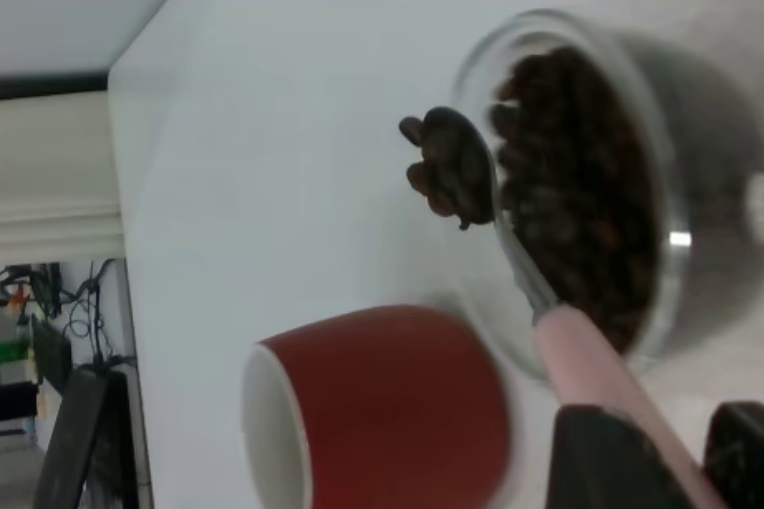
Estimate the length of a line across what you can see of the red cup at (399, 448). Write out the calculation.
True size ≈ 10.9 cm
Endpoints: (246, 448), (507, 448)
Apparent size = 507 − 246 = 261 px
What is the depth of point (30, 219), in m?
1.020
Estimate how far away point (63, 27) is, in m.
0.864
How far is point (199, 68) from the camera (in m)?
0.733
